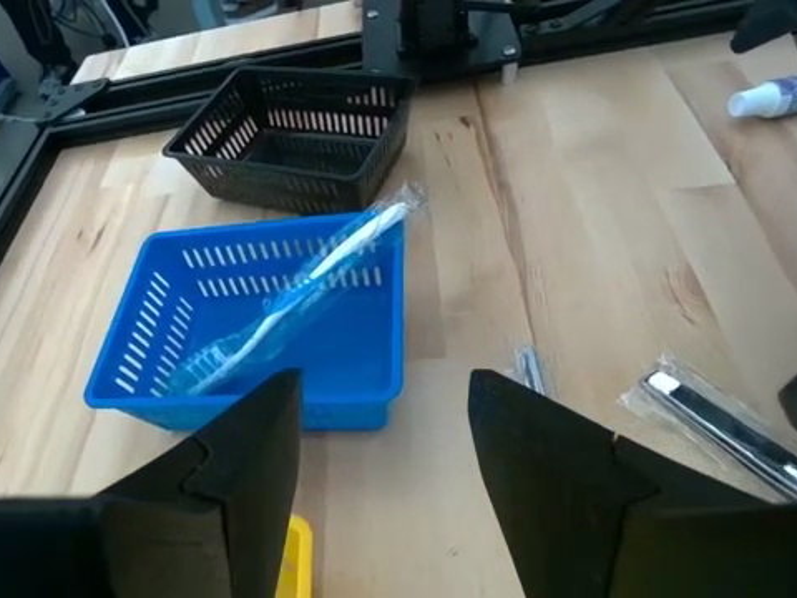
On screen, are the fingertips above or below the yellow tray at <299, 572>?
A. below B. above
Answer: B
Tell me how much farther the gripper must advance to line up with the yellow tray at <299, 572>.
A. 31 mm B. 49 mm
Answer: B
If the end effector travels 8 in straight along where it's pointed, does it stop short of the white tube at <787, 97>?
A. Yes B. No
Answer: A
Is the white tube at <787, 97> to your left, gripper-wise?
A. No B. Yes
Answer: A
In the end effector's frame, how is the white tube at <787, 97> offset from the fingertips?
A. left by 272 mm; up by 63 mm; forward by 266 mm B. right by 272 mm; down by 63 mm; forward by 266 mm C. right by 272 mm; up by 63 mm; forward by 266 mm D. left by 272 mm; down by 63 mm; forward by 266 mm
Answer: C
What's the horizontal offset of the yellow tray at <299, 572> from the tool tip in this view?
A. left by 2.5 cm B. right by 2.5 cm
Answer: A
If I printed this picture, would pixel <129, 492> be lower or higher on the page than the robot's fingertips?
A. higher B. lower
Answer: B
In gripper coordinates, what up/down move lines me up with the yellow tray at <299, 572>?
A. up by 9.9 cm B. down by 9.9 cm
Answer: B
